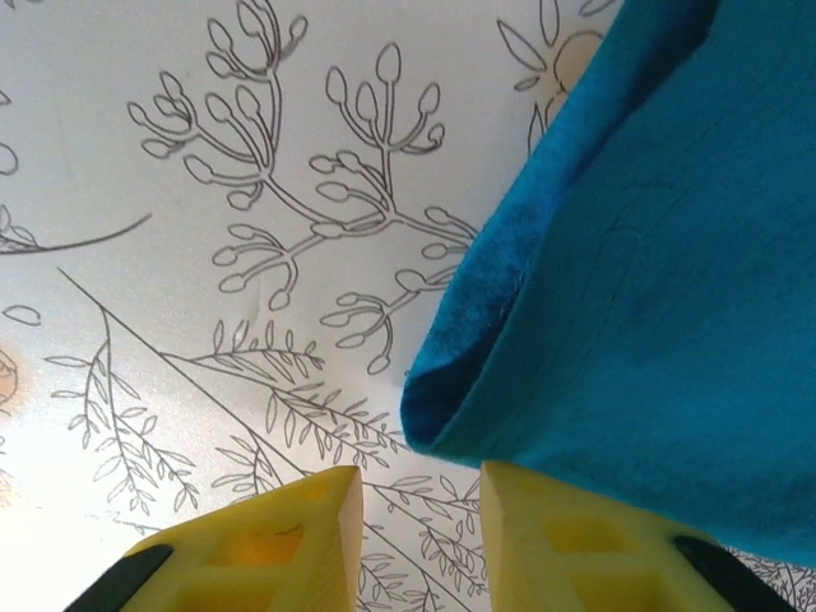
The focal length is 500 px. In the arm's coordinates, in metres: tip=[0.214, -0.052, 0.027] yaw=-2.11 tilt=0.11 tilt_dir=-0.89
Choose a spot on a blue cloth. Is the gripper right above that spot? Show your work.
Blue cloth: pixel (619, 347)
Spot straight below the gripper: (418, 447)
Gap right in the picture ~ 0.041 m
Gap up in the picture ~ 0.022 m
Picture right, in the arm's axes = (cos(yaw), sin(yaw)) = (cos(-2.11), sin(-2.11)) = (-0.513, -0.858)
Picture up, in the arm's axes = (-sin(yaw), cos(yaw)) = (0.858, -0.513)
Move = gap right * picture right + gap up * picture up = 0.041 * (-0.513, -0.858) + 0.022 * (0.858, -0.513) = (-0.002, -0.046) m
New position = tip + move = (0.214, -0.052) + (-0.002, -0.046) = (0.212, -0.098) m
Length of the move = sqrt((-0.002)**2 + (-0.046)**2) = 0.046 m
Lined up (within 0.02 m)? 0.046 >= 0.02, so no
